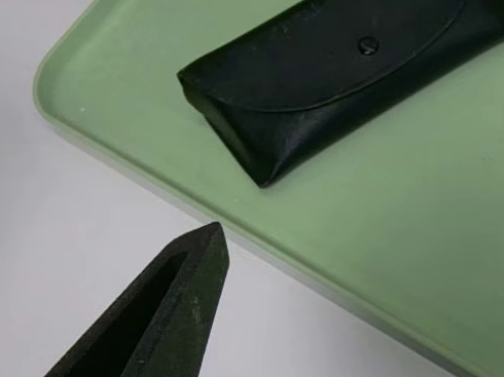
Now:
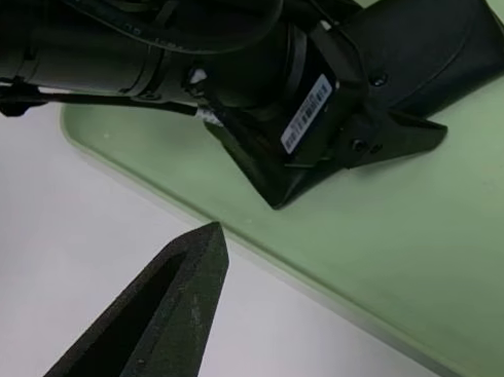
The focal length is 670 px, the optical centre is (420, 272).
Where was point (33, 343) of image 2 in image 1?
[12, 331]
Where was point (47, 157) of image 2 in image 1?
[22, 132]
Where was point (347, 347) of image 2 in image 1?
[339, 335]
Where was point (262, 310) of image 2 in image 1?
[250, 296]
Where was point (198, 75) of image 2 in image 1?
moved
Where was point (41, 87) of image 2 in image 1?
moved
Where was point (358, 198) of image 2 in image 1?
[349, 176]
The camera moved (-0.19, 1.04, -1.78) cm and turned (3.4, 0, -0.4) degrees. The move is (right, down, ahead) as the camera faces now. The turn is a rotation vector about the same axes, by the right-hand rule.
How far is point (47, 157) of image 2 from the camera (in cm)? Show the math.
Match in image 1: (22, 132)
Lens distortion: small
With the camera's turn undone = (22, 132) rotated by (-3.4, 0, 0.4) degrees = (27, 170)
Shift in x = 27 − 47 = -20 px
Pixels from centre = 27 − 420 = -393 px
Depth = (focal length × move right − pixels from centre × move ahead) ÷ shift = (670 × (-0.19) − (-393) × (-1.78)) ÷ (-20) = (-127.3 − 699.54) ÷ (-20) = -826.84 ÷ (-20) = 41.3 cm
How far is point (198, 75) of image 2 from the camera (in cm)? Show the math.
Match in image 1: it moved, so can't triangulate
Depth by eye ≈ 27.1 cm
